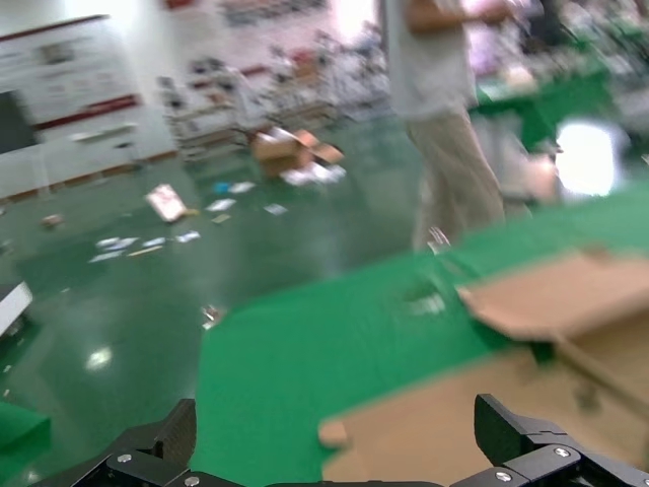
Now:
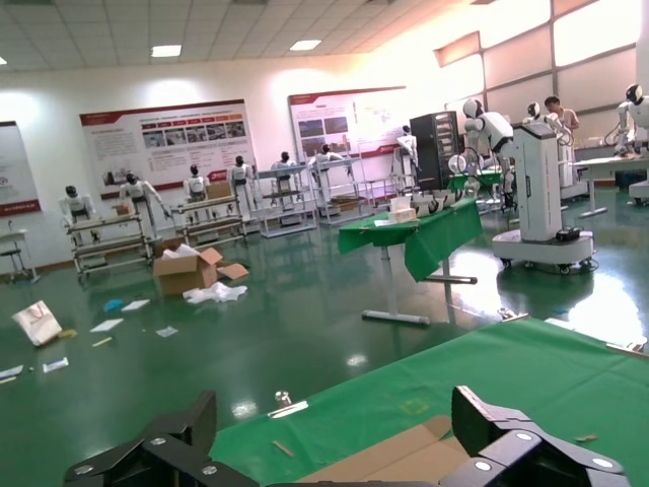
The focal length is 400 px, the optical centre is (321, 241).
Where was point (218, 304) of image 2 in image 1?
[319, 186]
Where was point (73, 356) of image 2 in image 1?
[201, 231]
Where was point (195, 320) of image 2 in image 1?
[298, 200]
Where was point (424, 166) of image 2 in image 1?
[535, 32]
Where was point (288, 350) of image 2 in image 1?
[392, 225]
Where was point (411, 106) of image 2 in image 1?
out of view
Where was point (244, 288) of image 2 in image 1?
[342, 170]
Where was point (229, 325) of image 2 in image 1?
[332, 203]
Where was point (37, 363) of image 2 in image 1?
[172, 236]
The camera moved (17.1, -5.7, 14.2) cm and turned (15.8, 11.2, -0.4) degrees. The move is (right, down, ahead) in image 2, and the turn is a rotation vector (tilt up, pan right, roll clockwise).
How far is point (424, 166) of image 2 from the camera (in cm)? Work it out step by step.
Same point in image 1: (535, 32)
Lens distortion: small
Without the rotation = (535, 32) rotated by (-15.8, -11.2, 0.4) degrees = (429, 169)
Disparity in x = 429 − 424 = 5 px, too small to triangulate
Depth by eye ≈ 908.5 cm
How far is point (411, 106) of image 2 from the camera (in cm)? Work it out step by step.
Same point in image 1: out of view, so can't triangulate
Depth by eye ≈ 909.3 cm
